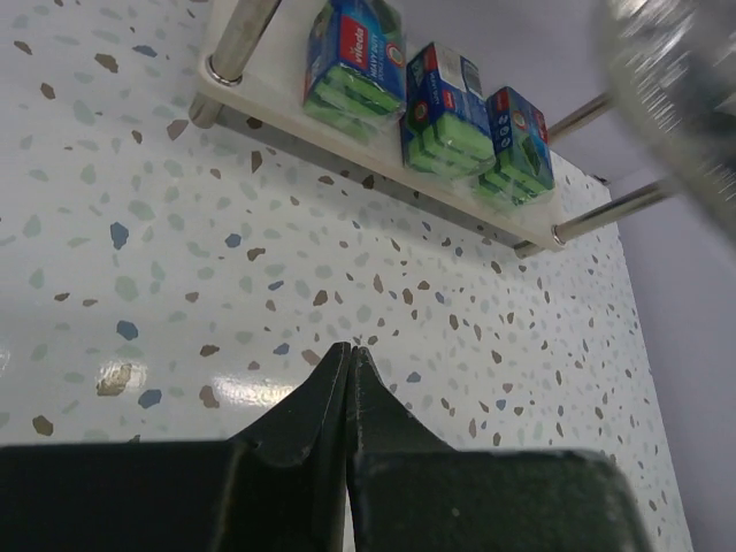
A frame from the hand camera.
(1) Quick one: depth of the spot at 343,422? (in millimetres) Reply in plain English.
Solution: From where the picture was taken, the spot at 343,422 is about 85 mm away.
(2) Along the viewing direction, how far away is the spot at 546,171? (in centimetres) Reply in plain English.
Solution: The depth of the spot at 546,171 is 49.9 cm.
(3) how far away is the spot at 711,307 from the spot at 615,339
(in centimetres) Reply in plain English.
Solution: The distance separating the spot at 615,339 and the spot at 711,307 is roughly 18.5 cm.
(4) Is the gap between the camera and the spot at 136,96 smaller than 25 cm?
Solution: No
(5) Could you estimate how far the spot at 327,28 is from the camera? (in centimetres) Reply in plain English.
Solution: Measured from the camera, the spot at 327,28 is 38.8 cm away.
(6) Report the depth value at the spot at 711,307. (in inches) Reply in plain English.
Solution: The range from the camera to the spot at 711,307 is 30.1 in.
